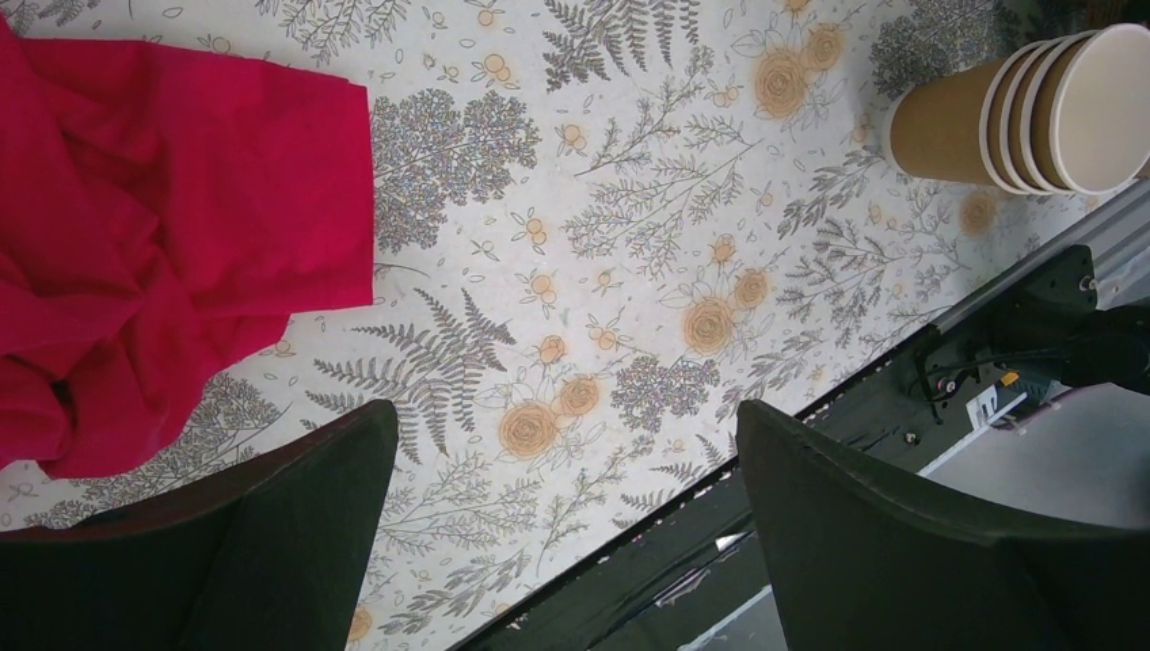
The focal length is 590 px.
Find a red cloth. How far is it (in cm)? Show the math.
Position in the image: (149, 258)
Endpoints: (187, 49), (187, 419)
Span in pixels = 419 - 49 = 370 px
True span ≈ 18.6 cm
Distance = focal length × true span / span in pixels = 590 × 18.6 / 370 = 29.7 cm
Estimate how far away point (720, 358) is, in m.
0.429
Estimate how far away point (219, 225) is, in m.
0.297
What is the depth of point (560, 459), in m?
0.406
